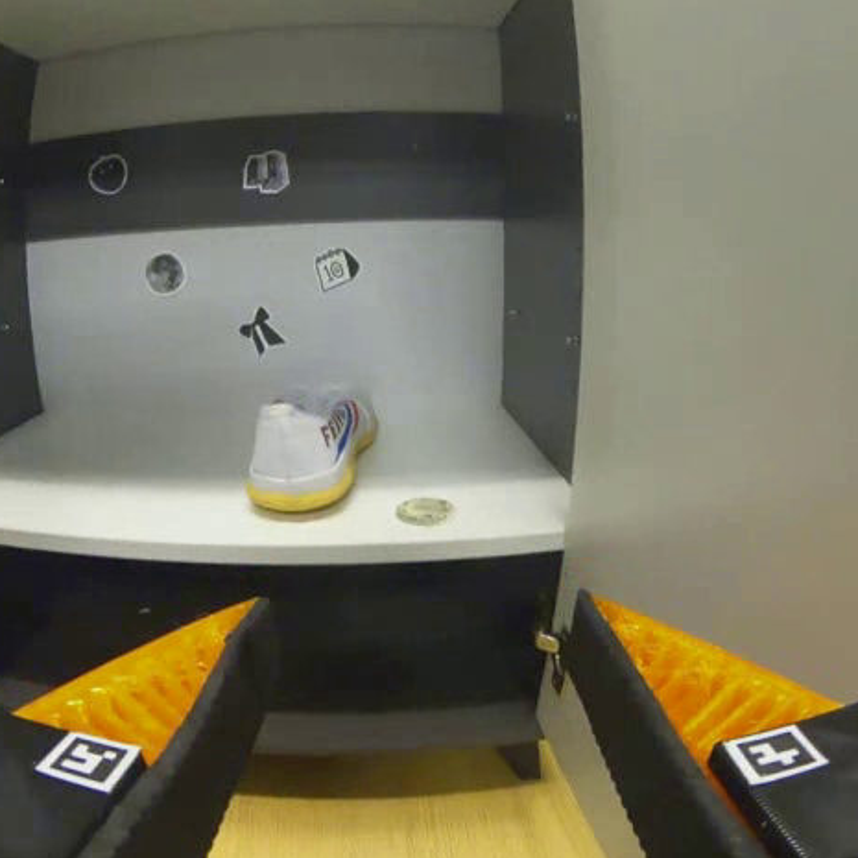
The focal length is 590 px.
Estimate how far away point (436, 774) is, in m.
0.395
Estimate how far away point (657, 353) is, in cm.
21.9
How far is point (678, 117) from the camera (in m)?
0.186
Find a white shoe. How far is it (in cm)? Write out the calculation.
Pixel: (314, 427)
Endpoints: (255, 441), (357, 457)
Size in pixels = sqrt((357 - 255)**2 + (457 - 441)**2) = 103 px
Actual size ~ 6.5 cm
Depth = focal length * actual size / size in pixels = 590 * 6.5 / 103 = 37.2 cm
